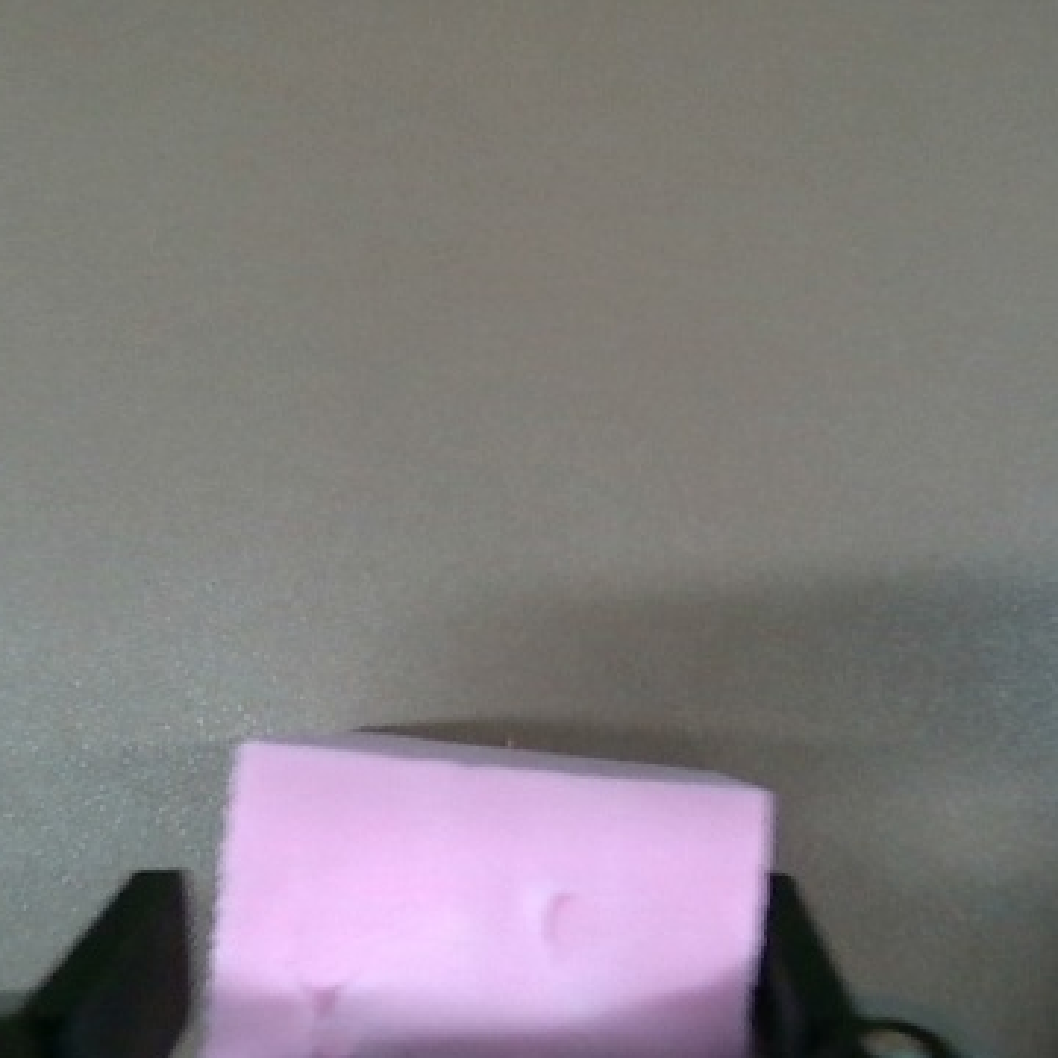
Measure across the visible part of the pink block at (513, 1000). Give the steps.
True size ≈ 5.7 cm
Endpoints: (212, 967), (743, 1026)
Size in pixels = √((743 - 212)² + (1026 - 967)²) = 534 px
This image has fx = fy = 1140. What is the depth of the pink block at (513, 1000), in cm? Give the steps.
Distance = focal length × true size / size in pixels = 1140 × 5.7 / 534 = 12.2 cm
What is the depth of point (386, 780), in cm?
12.5
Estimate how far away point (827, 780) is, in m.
0.188
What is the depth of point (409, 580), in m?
0.196
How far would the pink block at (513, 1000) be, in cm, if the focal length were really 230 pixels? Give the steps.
Distance = focal length × true size / size in pixels = 230 × 5.7 / 534 = 2.5 cm
